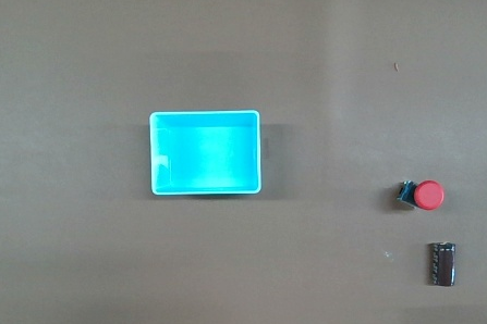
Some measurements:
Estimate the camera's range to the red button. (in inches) It's 21.6 in away.
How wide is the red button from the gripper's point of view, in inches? Something like 1.5 in.
